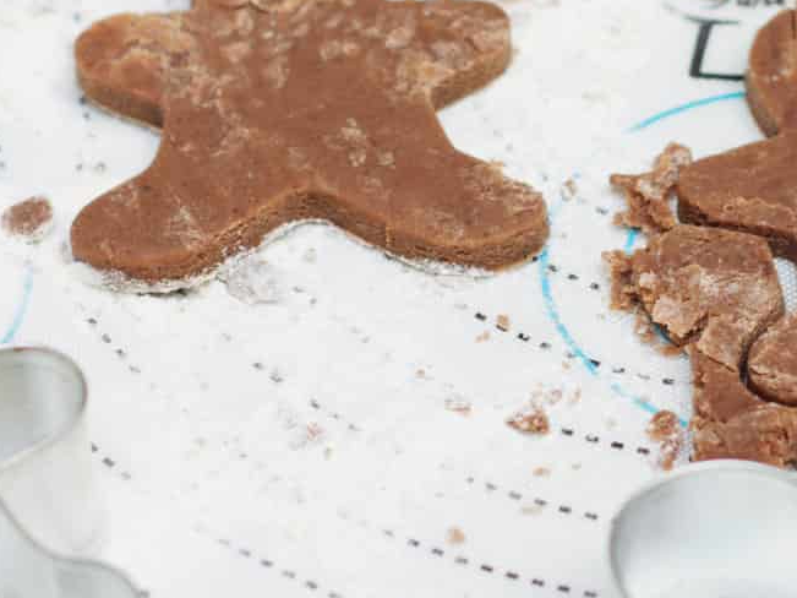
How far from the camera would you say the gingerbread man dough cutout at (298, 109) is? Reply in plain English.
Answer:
Measured from the camera, the gingerbread man dough cutout at (298, 109) is 0.583m away.
